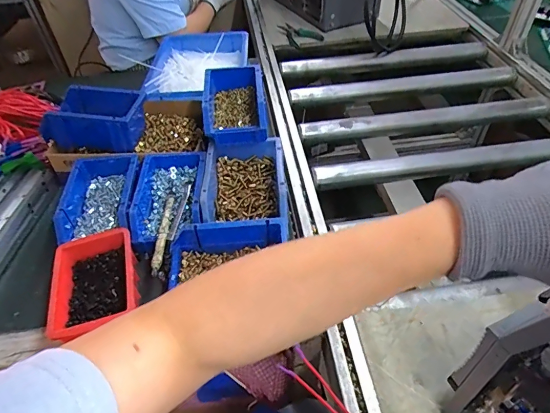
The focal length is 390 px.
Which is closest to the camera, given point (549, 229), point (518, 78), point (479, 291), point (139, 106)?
point (549, 229)

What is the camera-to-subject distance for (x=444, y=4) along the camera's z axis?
1.284 meters

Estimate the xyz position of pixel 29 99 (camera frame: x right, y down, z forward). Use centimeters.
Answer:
(-52.1, -22.8, 83.3)

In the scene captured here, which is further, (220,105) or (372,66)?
(372,66)

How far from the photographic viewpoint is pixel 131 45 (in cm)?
118.7

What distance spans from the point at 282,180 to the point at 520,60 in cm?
83.1

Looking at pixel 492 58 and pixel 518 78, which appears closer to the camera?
pixel 518 78

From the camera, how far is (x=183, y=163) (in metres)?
0.657

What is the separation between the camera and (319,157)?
3.948 feet

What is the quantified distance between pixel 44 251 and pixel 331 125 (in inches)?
23.83

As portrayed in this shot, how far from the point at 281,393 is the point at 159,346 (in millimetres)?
455

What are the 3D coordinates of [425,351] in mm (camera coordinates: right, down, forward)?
(191, 183, 498)

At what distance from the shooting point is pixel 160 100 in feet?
2.546

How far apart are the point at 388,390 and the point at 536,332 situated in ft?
0.747

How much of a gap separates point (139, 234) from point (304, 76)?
70.3 cm

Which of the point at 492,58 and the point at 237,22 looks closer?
the point at 492,58

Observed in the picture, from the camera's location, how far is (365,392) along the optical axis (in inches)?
18.54

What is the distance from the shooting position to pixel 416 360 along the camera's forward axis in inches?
19.33

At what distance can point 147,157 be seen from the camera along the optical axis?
2.105ft

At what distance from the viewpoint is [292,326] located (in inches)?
9.81

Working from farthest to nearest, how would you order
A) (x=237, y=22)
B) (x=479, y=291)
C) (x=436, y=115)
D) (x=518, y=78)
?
(x=237, y=22), (x=518, y=78), (x=436, y=115), (x=479, y=291)

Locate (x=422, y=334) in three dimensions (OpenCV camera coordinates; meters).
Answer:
(0.193, 0.167, 0.513)

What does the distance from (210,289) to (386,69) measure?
103.7cm
